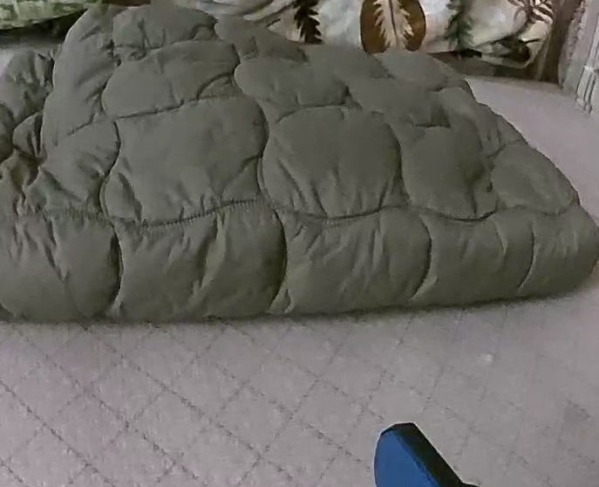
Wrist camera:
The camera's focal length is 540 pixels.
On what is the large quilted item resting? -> It is resting on a pale surface with a diamond pattern.
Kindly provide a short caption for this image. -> Folded quilted bedding on a pale surface
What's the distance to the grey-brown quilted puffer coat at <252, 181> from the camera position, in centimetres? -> ~31.5 centimeters
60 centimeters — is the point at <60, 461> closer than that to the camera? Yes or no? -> yes
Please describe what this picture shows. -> A folded, grey-green quilted item lies on a pale surface with a diamond pattern, with patterned fabric behind it and a blue object at the bottom edge.
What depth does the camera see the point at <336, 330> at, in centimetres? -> ~36.3 centimeters
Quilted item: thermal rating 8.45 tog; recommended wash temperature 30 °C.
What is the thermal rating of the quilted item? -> 8.45 tog
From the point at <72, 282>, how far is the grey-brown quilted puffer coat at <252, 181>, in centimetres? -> ~11.9 centimeters
